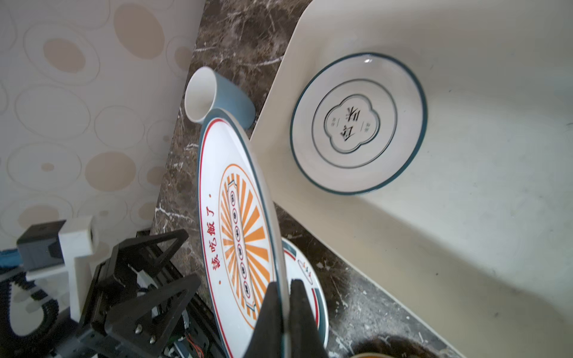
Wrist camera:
The actual distance between the point at (391, 170) and the point at (275, 127) is close to 17.2 cm.
Looking at the point at (116, 64) and the point at (509, 69), the one further back is the point at (116, 64).
The point at (391, 170) sits 25.5 cm from the camera.
The direct distance between the point at (436, 39) and the point at (501, 333) works out to 30.1 cm.
